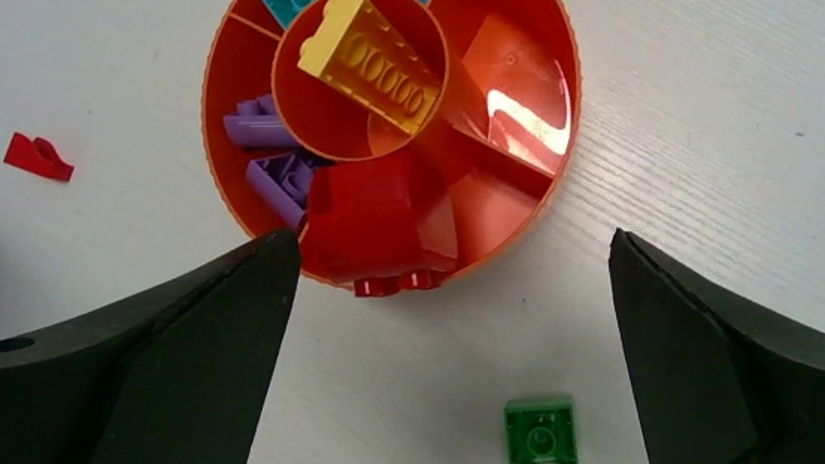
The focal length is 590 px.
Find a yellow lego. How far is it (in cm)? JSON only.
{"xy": [370, 60], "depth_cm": 21.7}
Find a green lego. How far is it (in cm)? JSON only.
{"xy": [540, 437], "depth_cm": 26.8}
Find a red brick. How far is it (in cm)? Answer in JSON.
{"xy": [373, 224], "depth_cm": 18.0}
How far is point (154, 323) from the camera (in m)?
0.087
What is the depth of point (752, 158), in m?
0.288
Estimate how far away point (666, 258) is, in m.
0.125
